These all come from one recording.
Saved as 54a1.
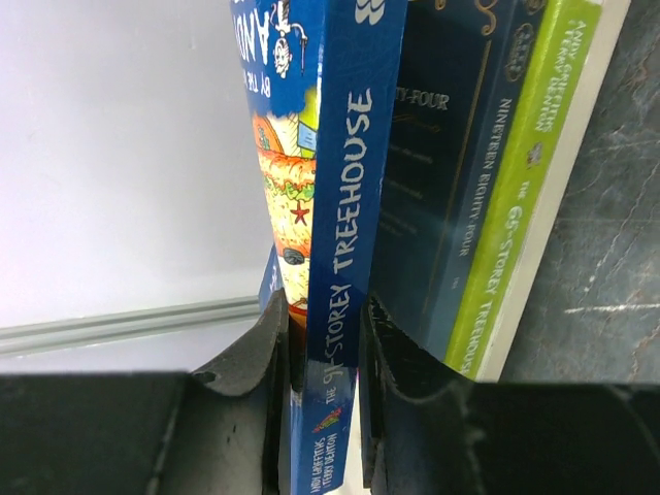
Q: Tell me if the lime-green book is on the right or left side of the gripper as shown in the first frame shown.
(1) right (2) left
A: (1) right
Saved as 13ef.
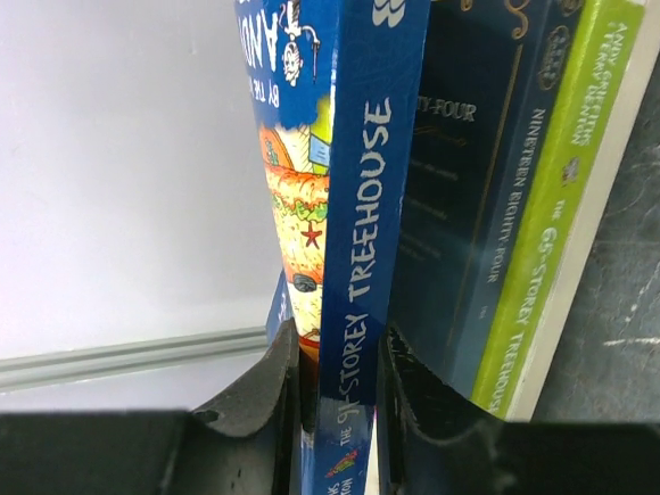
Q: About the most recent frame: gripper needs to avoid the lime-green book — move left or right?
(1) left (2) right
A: (1) left
